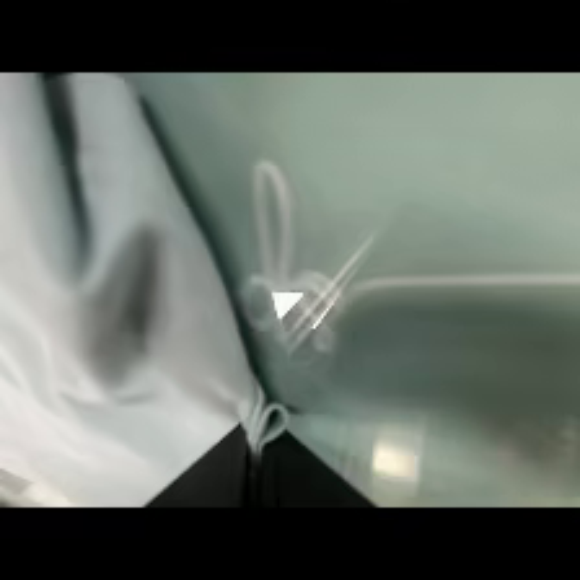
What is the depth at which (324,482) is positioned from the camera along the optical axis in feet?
0.474
